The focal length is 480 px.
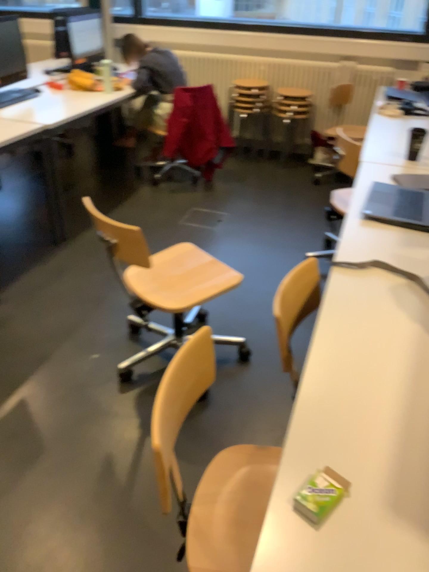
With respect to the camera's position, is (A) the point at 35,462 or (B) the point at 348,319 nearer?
(B) the point at 348,319

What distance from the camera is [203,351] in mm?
1095

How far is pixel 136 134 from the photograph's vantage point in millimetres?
4020

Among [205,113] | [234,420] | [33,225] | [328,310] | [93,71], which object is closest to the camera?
[328,310]

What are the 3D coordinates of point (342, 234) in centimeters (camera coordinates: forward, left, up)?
(168, -45, 16)

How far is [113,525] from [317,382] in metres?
0.90

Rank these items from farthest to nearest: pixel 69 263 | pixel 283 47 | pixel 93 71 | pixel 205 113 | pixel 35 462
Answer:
pixel 283 47 → pixel 205 113 → pixel 93 71 → pixel 69 263 → pixel 35 462

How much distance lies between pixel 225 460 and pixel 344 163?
1823 millimetres

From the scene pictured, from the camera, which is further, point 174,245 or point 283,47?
point 283,47

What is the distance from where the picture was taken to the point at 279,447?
4.74 ft

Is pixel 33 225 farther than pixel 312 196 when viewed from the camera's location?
No

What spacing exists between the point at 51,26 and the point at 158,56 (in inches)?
40.5

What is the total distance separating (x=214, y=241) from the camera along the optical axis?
10.4 feet

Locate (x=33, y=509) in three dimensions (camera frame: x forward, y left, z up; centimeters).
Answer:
(152, 57, -73)

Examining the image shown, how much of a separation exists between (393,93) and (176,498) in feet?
10.9

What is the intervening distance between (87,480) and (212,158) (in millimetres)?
2911

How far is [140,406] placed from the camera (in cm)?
190

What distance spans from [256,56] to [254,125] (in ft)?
2.03

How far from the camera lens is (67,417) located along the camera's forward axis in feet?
6.04

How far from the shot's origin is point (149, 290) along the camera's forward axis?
6.13 ft

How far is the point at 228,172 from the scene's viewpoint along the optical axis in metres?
4.33

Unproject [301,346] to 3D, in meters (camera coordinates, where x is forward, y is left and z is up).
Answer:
(2.29, -0.42, -0.32)

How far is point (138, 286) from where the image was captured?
1.89 metres
